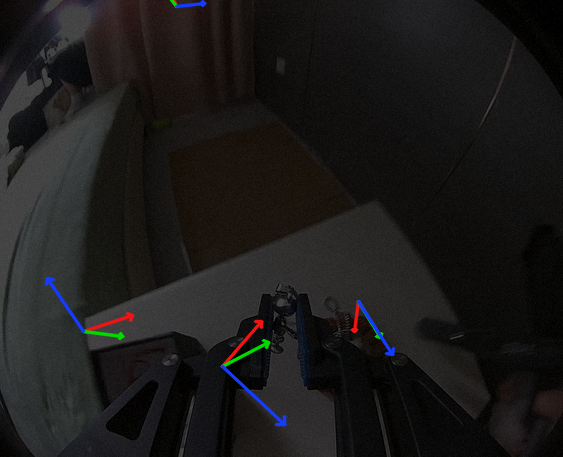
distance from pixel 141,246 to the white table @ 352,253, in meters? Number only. 0.567
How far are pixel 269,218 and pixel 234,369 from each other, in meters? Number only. 0.750
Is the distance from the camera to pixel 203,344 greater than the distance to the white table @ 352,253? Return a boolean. false
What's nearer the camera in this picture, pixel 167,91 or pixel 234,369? pixel 234,369
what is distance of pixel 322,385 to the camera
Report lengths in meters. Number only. 0.068
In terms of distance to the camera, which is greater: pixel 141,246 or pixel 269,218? pixel 269,218
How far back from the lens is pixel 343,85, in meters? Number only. 0.613
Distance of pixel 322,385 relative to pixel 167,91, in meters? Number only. 1.522
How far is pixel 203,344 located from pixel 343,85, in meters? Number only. 0.854
